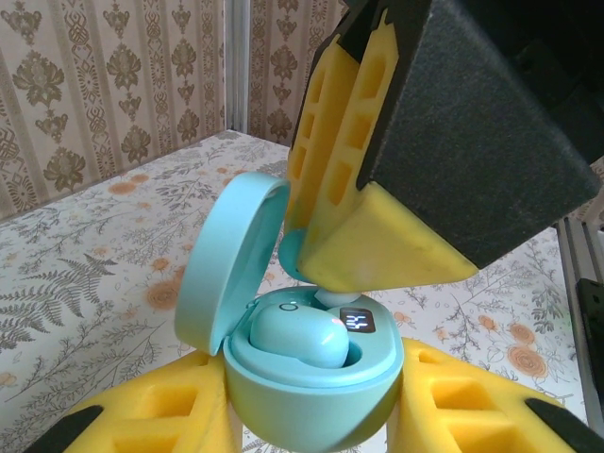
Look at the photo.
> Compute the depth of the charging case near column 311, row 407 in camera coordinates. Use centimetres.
6.4 centimetres
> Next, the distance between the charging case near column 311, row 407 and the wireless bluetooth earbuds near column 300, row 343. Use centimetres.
1.2 centimetres
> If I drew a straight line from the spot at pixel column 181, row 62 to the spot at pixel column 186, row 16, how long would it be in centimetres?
8.3 centimetres
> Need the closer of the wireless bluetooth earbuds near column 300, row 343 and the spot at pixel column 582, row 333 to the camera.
the wireless bluetooth earbuds near column 300, row 343
